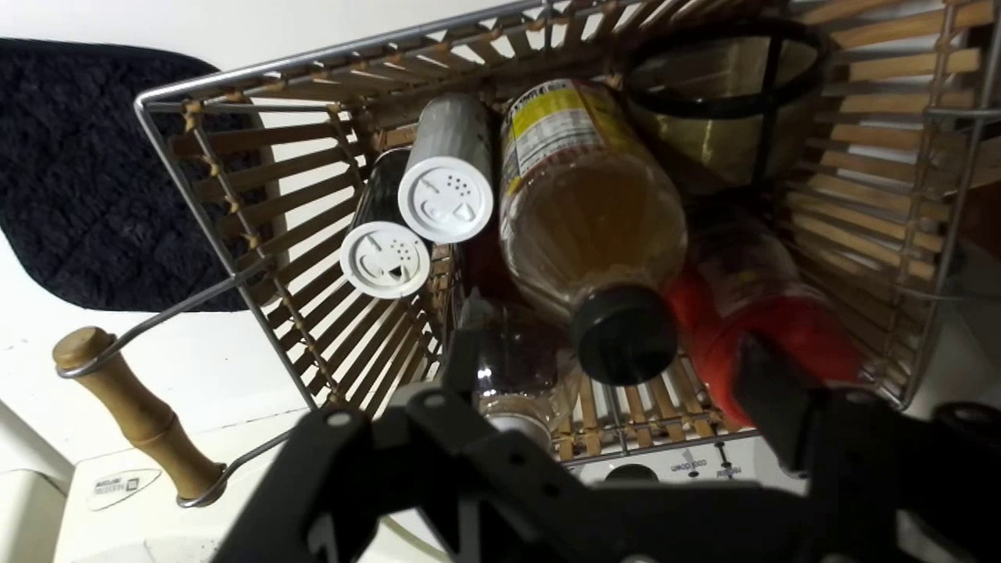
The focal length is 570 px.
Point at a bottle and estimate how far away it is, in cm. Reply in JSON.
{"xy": [592, 217], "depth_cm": 20.2}
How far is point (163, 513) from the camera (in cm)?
43.6
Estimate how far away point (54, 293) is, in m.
0.37
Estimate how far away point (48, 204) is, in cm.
33.8
